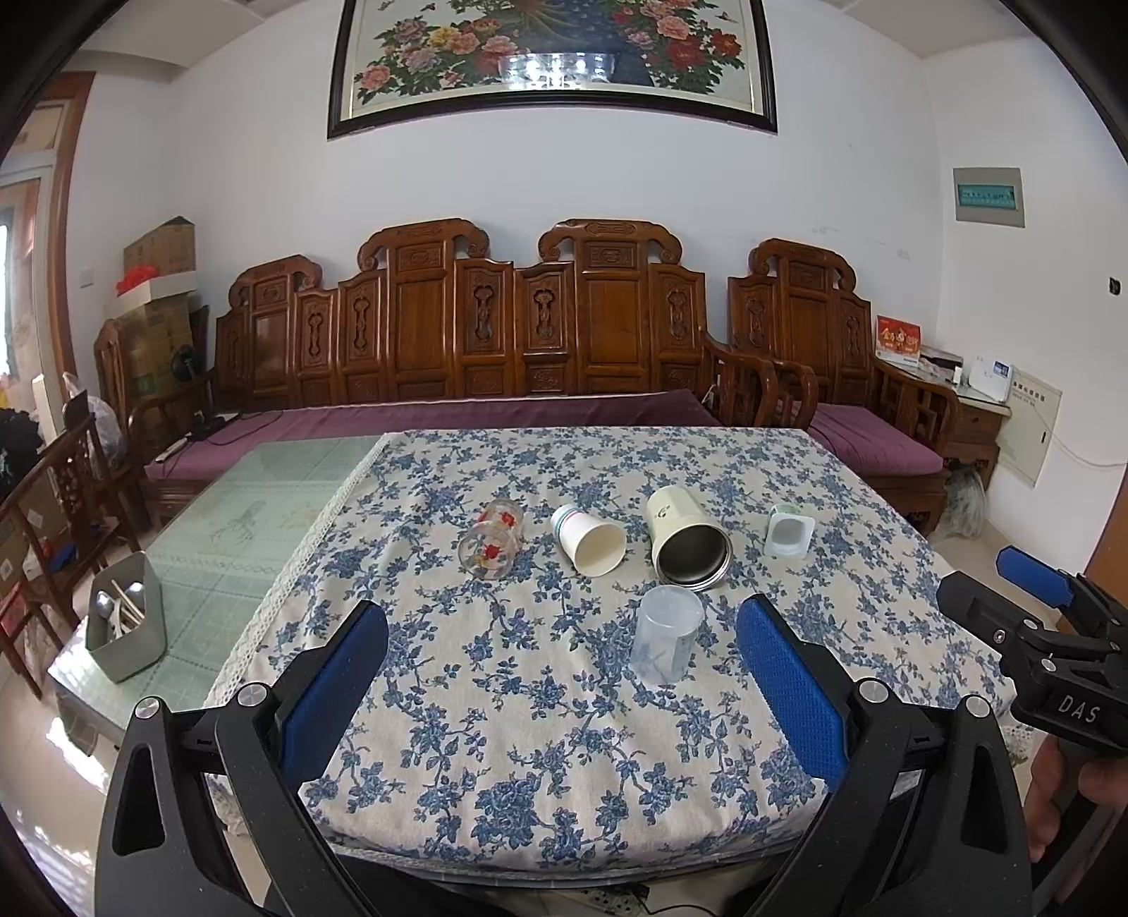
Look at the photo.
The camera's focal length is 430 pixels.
**Which direction, right or left, would a camera pan that heads toward the small white yogurt pot at (788, 531)?**
right

**If the translucent plastic cup at (665, 633) were put where the white paper cup at (589, 540) is and the white paper cup at (589, 540) where the translucent plastic cup at (665, 633) is, would the white paper cup at (589, 540) be moving toward the camera?**
yes

